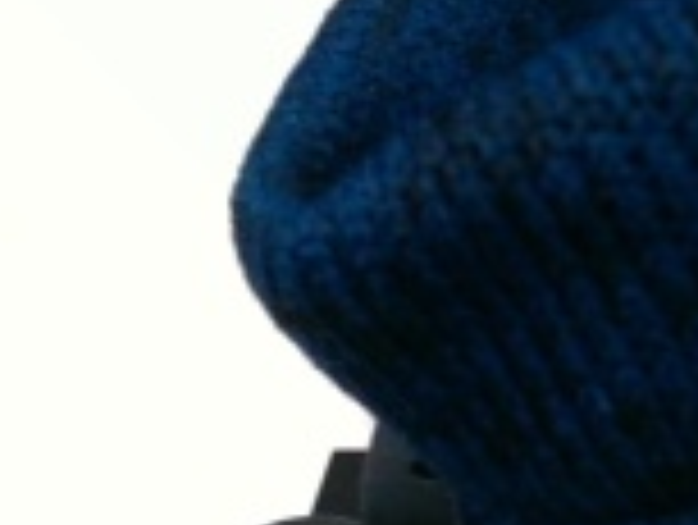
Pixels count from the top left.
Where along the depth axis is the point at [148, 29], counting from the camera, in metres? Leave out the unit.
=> 0.32
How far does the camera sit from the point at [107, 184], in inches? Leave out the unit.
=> 11
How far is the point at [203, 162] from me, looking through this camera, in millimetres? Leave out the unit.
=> 279
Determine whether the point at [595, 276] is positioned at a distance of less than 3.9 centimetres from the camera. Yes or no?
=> No
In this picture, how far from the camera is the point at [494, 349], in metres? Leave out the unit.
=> 0.06
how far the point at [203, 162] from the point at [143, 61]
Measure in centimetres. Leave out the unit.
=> 5
